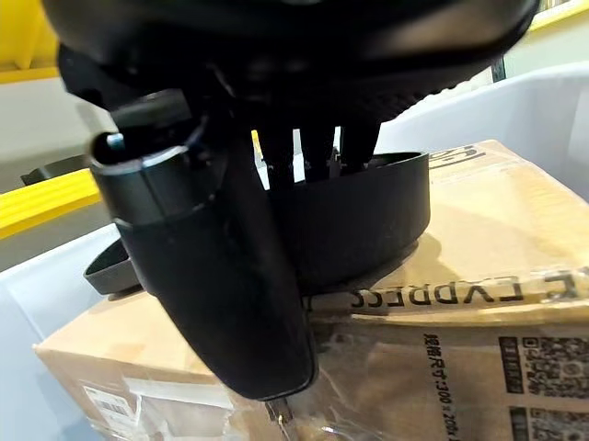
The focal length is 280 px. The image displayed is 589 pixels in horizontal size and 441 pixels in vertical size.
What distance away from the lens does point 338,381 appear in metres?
0.100

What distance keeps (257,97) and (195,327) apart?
0.184 feet

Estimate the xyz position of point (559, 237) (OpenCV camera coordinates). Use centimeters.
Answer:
(8.3, 0.3, 8.6)

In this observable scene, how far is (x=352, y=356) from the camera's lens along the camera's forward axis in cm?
9.4

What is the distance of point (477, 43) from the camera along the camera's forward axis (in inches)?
1.97

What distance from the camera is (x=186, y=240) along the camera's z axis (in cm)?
6.2

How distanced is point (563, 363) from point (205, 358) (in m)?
0.097

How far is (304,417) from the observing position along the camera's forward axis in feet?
0.370

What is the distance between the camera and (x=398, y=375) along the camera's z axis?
0.091 m

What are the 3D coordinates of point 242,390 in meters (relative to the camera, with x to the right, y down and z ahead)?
(-0.015, 0.049, 0.082)

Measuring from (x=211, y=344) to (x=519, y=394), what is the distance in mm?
90

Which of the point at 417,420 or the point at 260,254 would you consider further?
the point at 417,420

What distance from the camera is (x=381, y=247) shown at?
0.320 ft

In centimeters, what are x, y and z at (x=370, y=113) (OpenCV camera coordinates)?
(2.0, -2.9, 7.0)

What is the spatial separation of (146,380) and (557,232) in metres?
0.192

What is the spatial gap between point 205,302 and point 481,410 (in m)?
0.091

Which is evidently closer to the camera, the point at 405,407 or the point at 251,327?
the point at 251,327

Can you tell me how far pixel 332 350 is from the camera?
9.6 centimetres

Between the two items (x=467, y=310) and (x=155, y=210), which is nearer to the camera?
(x=155, y=210)

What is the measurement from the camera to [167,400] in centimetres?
14.8

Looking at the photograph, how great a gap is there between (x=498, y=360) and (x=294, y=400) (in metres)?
0.071
